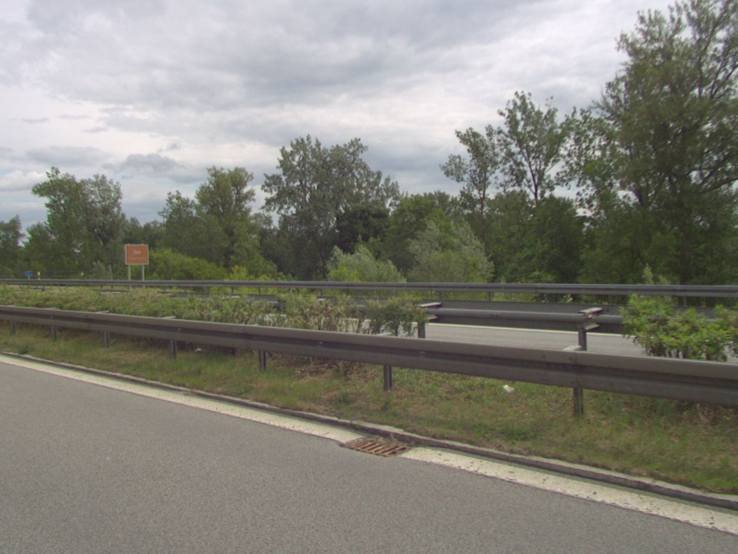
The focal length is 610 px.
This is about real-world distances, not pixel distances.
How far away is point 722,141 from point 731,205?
14.4 ft

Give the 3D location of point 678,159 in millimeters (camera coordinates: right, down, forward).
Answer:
(19265, -7215, 40214)

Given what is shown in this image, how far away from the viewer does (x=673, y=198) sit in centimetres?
4001

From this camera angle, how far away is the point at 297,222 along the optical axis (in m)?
65.8

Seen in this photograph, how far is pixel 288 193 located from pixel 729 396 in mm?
65390

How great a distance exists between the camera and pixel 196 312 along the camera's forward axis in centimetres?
974

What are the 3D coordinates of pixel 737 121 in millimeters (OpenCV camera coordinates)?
(21686, -9000, 38326)

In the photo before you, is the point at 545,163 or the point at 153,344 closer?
the point at 153,344

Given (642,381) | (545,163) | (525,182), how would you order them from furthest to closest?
(525,182) → (545,163) → (642,381)

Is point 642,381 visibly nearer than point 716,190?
Yes

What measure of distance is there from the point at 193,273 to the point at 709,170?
3416 cm

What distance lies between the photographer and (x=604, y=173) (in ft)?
161

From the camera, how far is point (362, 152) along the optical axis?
239 feet

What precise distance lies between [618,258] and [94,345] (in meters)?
37.3

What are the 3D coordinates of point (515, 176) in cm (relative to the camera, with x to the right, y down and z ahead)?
(1392, -933, 6002)

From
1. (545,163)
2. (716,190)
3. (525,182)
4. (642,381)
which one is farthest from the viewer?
(525,182)

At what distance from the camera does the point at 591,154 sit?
54.3 metres

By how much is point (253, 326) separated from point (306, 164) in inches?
2429

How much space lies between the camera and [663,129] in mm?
40537

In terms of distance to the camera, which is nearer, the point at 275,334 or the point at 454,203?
the point at 275,334

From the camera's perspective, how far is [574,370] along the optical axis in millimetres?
5208

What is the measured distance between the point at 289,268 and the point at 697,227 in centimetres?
4398

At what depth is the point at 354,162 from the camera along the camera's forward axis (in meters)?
71.6
